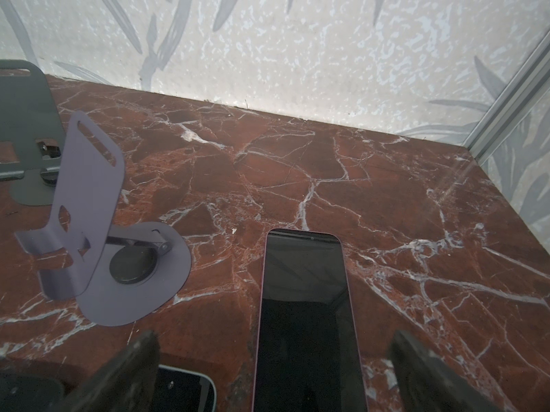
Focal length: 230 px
(1) Give me the range from the camera to the phone located at (304, 285).
Solution: around 187 millimetres
(2) I need to know: is the lavender stand located at (90, 213) over 50 millimetres from the camera?
Solution: yes
(3) Guess how far the dark grey stand located at (3, 117) is from the lens.
Solution: around 176 millimetres
(4) Nearer to camera: pixel (505, 326), or pixel (352, 33)?
Solution: pixel (505, 326)
